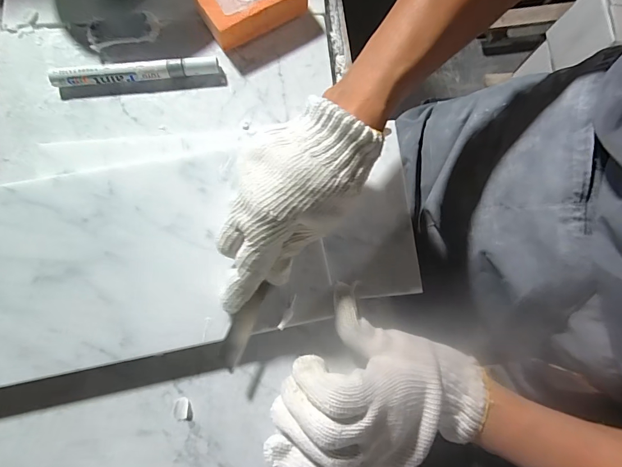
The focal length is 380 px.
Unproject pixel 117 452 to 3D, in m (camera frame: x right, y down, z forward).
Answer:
(-0.142, 0.161, 0.276)

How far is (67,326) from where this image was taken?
0.900ft

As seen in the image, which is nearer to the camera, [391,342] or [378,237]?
[391,342]

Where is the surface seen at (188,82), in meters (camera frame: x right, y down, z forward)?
(-0.112, -0.138, 0.343)

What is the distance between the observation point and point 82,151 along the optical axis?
1.045 feet

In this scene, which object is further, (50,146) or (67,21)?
(67,21)

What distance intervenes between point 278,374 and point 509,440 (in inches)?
6.75

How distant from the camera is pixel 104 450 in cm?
27.6

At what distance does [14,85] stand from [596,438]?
0.55 m

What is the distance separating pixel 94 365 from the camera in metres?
0.27

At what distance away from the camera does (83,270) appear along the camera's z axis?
284 mm

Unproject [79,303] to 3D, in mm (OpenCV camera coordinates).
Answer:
(-172, 52, 279)

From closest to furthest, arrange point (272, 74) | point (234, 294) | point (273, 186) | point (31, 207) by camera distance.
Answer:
point (273, 186), point (234, 294), point (31, 207), point (272, 74)

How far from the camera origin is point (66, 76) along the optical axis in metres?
0.33

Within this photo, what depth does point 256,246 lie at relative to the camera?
24.1cm

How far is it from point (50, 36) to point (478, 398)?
1.579 ft

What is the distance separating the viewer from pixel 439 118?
1.358ft

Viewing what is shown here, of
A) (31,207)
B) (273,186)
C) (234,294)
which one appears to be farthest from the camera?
(31,207)

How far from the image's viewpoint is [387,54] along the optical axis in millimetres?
247

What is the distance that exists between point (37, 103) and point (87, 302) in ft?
0.64

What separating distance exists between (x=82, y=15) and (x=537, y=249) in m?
0.45

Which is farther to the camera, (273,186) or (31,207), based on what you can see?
(31,207)

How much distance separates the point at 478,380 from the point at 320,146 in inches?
7.86
